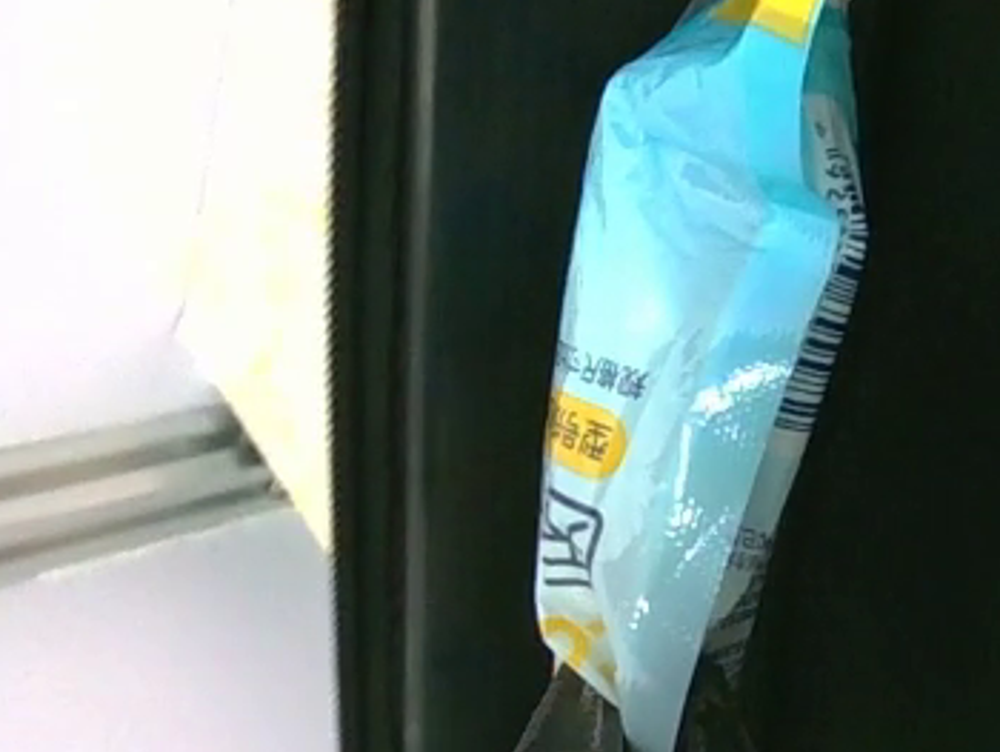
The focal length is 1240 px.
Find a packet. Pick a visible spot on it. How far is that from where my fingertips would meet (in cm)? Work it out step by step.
Where the fingertips would meet: at (646, 696), depth ≈ 14.9 cm
Packet: at (721, 233), depth ≈ 10.8 cm
Ahead = object depth − fingertip depth = 10.8 − 14.9 = -4.1 cm
Right of the fingertips ≈ 0.7 cm
Down from the fingertips ≈ -4.6 cm
Total distance = √(ahead² + right² + down²) = √((-4.1)² + 0.7² + (-4.6)²) = 6.2 cm
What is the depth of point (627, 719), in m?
0.12
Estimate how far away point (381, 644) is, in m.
0.17
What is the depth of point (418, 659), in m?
0.17
